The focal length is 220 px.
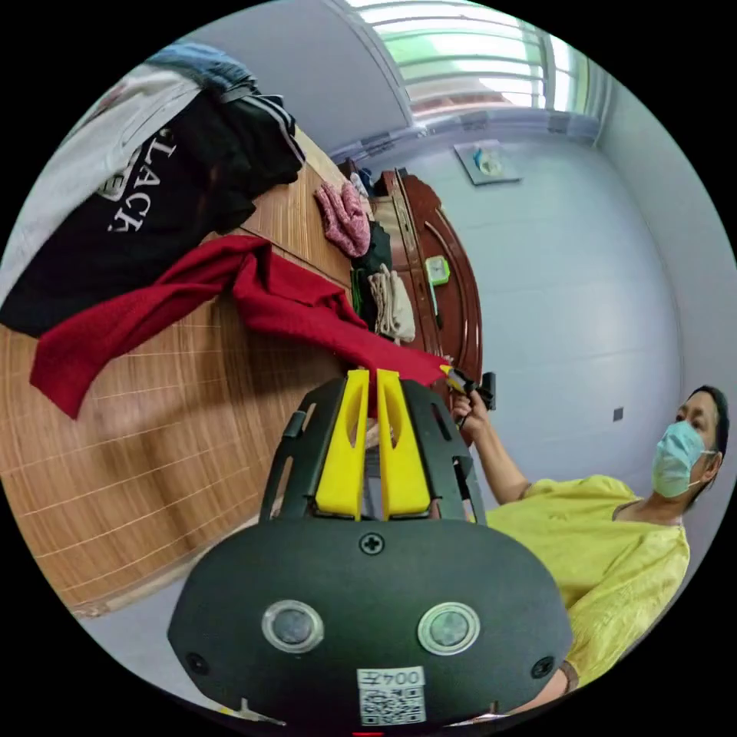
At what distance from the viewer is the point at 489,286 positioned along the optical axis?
1.649m

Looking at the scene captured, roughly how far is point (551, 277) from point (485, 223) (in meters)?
0.782

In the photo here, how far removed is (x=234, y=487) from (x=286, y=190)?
1042mm

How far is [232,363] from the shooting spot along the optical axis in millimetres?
452

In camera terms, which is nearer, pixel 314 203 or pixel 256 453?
pixel 256 453

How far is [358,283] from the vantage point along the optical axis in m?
1.151

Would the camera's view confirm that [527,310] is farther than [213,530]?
Yes

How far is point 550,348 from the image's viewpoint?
58.92 inches

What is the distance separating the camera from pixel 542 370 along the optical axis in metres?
1.554

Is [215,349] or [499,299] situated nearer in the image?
[215,349]

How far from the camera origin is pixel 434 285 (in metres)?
1.715

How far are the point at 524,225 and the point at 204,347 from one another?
244.0cm

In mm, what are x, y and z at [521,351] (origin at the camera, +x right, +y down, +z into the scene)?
(1302, -222, 1613)

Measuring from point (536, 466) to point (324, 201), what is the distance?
8.689ft

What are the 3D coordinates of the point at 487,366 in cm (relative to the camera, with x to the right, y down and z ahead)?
(100.9, -9.0, 174.0)

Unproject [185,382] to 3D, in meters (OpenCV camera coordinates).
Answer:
(-0.365, 0.011, 0.332)

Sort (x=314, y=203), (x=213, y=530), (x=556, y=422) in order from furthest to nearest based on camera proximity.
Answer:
1. (x=556, y=422)
2. (x=314, y=203)
3. (x=213, y=530)

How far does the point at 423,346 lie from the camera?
160.5 cm

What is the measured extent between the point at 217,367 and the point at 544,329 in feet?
7.111

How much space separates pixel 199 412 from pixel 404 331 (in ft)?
3.432

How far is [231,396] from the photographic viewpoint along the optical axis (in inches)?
17.31

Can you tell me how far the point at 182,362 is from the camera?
1.080 ft

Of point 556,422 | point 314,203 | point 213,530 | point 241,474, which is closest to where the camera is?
point 213,530
